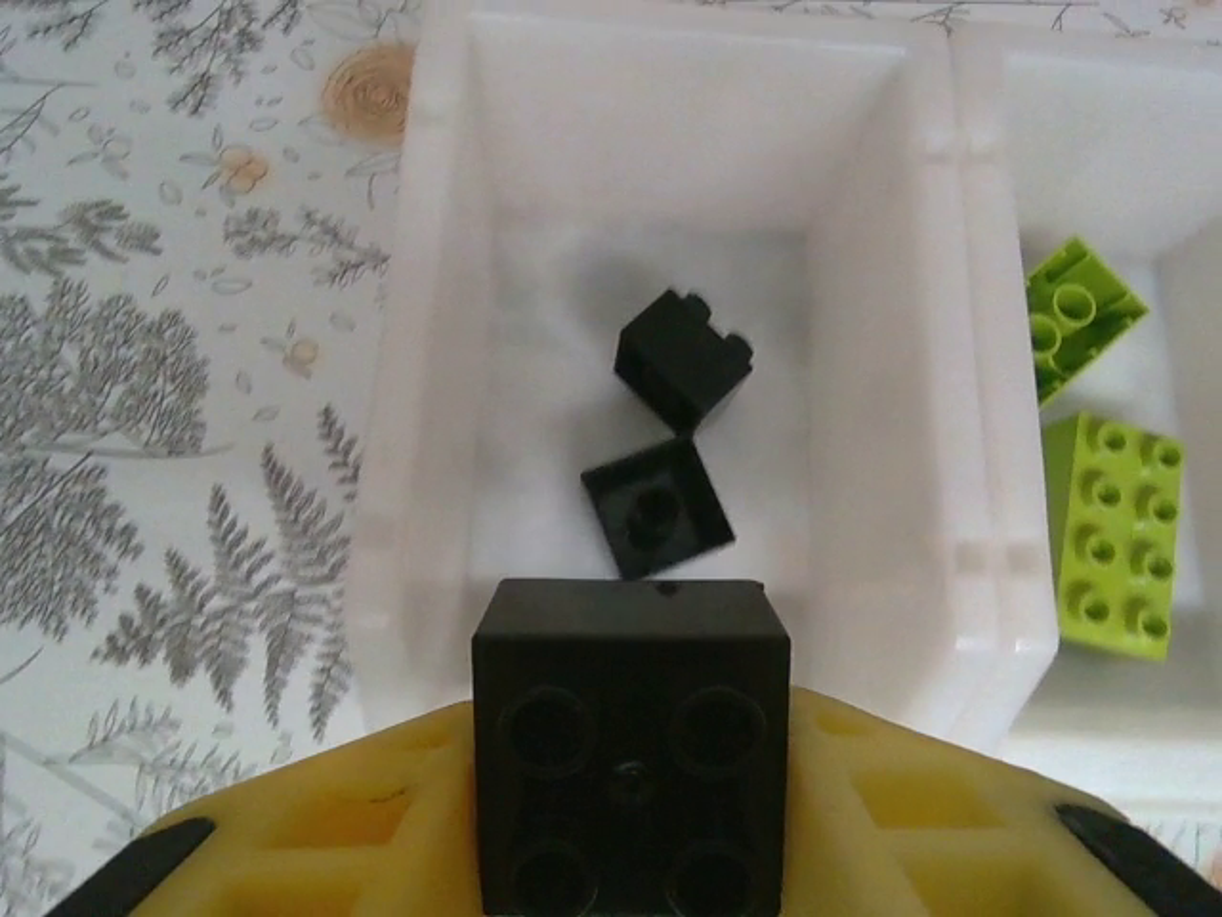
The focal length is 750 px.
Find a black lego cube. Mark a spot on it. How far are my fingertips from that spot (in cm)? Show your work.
Where the fingertips would meet: pixel (631, 732), depth ≈ 9.4 cm
Black lego cube: pixel (634, 698), depth ≈ 7.7 cm
Ahead = object depth - fingertip depth = 7.7 - 9.4 = -1.7 cm
Right of the fingertips ≈ 0.0 cm
Down from the fingertips ≈ -1.0 cm
Straight-line distance = √(ahead² + right² + down²) = √((-1.7)² + 0.0² + (-1.0)²) = 2.0 cm
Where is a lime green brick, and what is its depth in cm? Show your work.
Position in the image: (1110, 472)
Opposite edges: (1098, 646), (1114, 421)
Apparent size = √((1114 - 1098)² + (646 - 421)²) = 226 px
Real size ≈ 6.3 cm
Depth = focal length × real size / apparent size = 750 × 6.3 / 226 = 20.9 cm
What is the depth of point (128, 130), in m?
0.24
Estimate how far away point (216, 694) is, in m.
0.20
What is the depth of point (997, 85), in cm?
16.7
